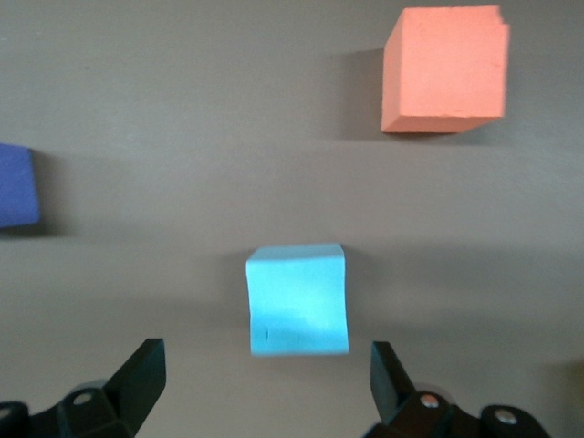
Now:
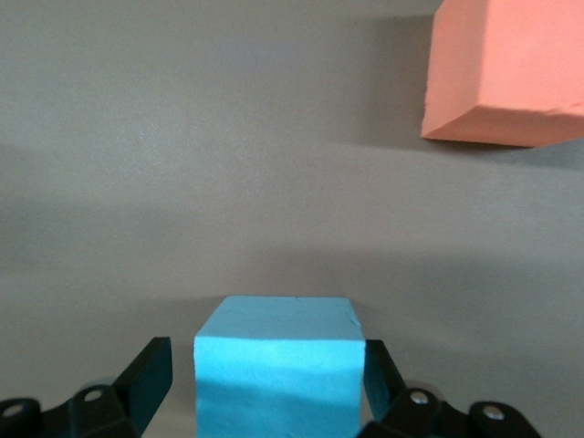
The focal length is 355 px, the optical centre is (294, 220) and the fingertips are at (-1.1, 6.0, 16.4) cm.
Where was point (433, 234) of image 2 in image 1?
[394, 196]
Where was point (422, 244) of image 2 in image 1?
[387, 203]
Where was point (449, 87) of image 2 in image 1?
[391, 100]
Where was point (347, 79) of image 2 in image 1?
[328, 96]
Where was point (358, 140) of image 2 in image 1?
[339, 136]
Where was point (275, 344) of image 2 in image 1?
[293, 264]
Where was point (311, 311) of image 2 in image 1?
[315, 250]
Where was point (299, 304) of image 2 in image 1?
[307, 247]
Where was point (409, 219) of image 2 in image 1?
[377, 187]
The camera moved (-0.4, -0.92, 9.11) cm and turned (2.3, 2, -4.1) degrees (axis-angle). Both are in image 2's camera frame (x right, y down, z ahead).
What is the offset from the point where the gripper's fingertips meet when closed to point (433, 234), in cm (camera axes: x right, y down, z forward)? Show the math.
Match in image 1: (394, 196)
Lens distortion: small
With the camera's turn undone = (394, 196) rotated by (-2.3, -2, 4.1) degrees = (382, 217)
Shift in x = 382 - 433 = -51 px
Pixels from centre = 382 - 294 = 88 px
Depth = (focal length * move right - pixels from centre * move ahead) / shift = (355 * (-0.4) - 88 * 9.11) / (-51) = (-142 - 801.68) / (-51) = -943.68 / (-51) = 18.5 cm
Right of the camera = (x - centre x) * depth / focal length = (433 - 294) * 18.5 / 355 = 7.2 cm
Down from the camera = (y - centre y) * depth / focal length = (234 - 220) * 18.5 / 355 = 0.7 cm
Offset = (right, down, depth) - fingertips = (7.2, 0.7, 18.5) - (-1.1, 6.0, 16.4) = (8.3, -5.3, 2.1) cm
Between the fingers? no
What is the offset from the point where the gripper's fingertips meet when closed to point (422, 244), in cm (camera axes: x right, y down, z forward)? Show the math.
Match in image 1: (387, 203)
Lens distortion: small
With the camera's turn undone = (387, 203) rotated by (-2.3, -2, 4.1) degrees = (374, 224)
Shift in x = 374 - 422 = -48 px
Pixels from centre = 374 - 294 = 80 px
Depth = (focal length * move right - pixels from centre * move ahead) / shift = (355 * (-0.4) - 80 * 9.11) / (-48) = (-142 - 728.8) / (-48) = -870.8 / (-48) = 18.1 cm
Right of the camera = (x - centre x) * depth / focal length = (422 - 294) * 18.1 / 355 = 6.5 cm
Down from the camera = (y - centre y) * depth / focal length = (244 - 220) * 18.1 / 355 = 1.2 cm
Offset = (right, down, depth) - fingertips = (6.5, 1.2, 18.1) - (-1.1, 6.0, 16.4) = (7.6, -4.8, 1.7) cm
Between the fingers? no
